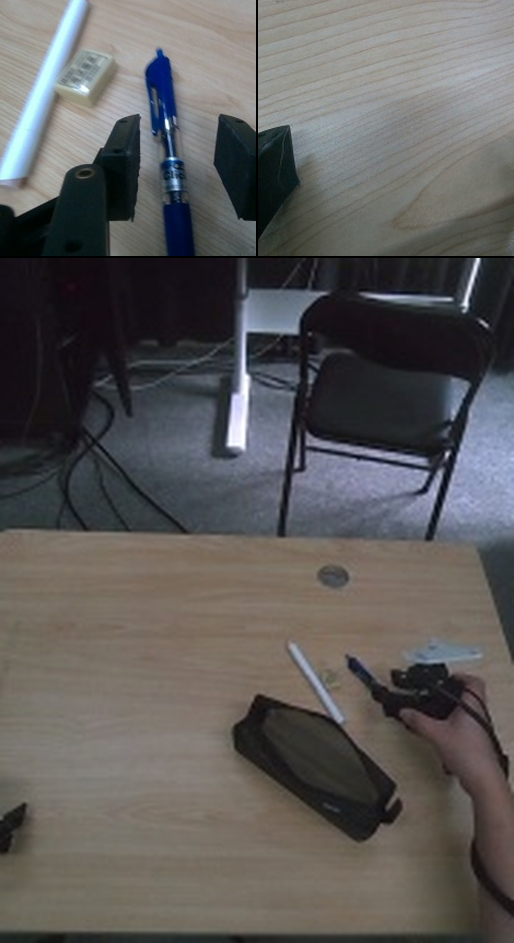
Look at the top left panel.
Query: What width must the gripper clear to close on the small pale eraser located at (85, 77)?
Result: 2.4cm
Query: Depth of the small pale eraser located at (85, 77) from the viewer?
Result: 13.3cm
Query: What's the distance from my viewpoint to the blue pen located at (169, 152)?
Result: 11.4cm
